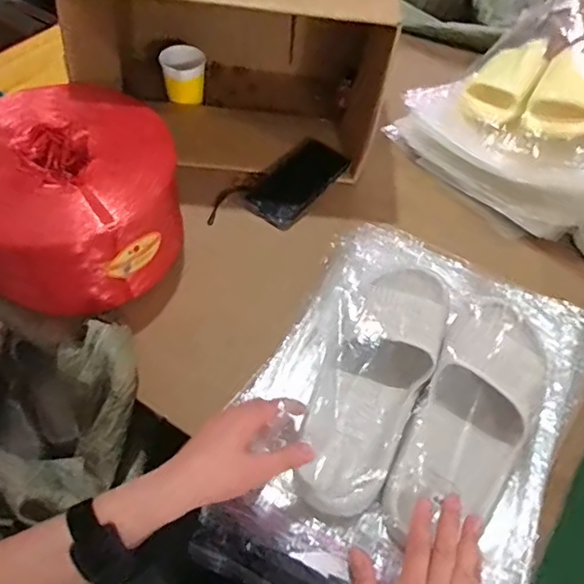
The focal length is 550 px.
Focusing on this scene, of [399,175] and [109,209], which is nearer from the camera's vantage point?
[109,209]

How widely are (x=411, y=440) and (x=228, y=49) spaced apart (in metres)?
0.795

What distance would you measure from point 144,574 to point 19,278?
1.130 ft

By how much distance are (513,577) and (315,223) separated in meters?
0.481

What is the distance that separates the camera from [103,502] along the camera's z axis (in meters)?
0.441

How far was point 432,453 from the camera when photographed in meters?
0.542

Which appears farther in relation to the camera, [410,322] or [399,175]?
[399,175]

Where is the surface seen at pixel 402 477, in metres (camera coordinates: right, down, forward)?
(0.104, 0.175, 0.524)

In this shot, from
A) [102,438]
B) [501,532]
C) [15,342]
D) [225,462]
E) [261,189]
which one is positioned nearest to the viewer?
[225,462]

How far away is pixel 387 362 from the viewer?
554mm

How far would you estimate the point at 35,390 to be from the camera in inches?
27.06

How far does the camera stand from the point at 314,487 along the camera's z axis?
1.671ft

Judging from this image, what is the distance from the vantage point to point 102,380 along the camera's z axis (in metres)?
0.586

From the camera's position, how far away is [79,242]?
0.575m

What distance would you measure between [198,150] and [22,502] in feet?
1.747

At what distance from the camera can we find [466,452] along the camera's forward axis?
21.25 inches

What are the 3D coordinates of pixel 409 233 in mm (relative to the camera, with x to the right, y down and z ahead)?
(166, -83, 781)

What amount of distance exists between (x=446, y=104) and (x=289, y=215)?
330 mm

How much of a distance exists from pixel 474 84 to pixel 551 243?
0.305 meters

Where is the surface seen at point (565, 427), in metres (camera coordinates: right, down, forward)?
(0.292, 0.145, 0.593)

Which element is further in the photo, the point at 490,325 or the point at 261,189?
the point at 261,189

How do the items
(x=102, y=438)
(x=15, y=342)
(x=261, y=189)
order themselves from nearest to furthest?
(x=102, y=438), (x=15, y=342), (x=261, y=189)

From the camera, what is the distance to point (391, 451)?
542 millimetres
